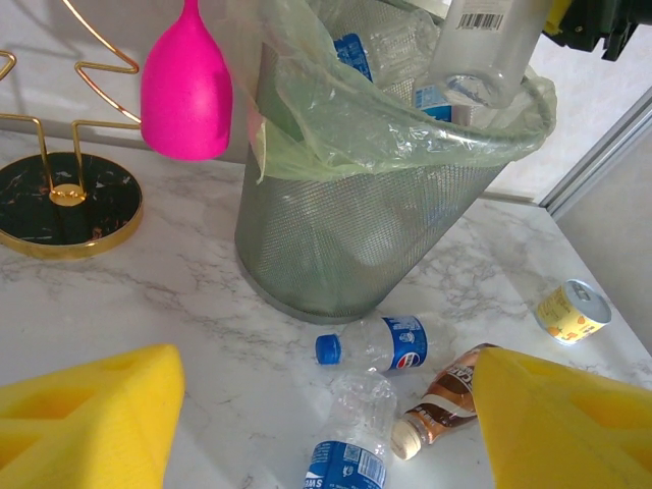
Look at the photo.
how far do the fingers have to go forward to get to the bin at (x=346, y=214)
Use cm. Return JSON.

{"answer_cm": 22.9}

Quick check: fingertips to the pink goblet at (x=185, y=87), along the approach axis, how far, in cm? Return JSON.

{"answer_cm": 27.2}

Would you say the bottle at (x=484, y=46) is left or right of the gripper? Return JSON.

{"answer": "right"}

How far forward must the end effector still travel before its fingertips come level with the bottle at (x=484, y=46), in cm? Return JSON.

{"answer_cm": 25.1}

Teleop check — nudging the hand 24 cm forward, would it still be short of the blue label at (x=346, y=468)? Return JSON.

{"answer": false}

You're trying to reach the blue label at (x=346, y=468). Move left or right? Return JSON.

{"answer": "right"}

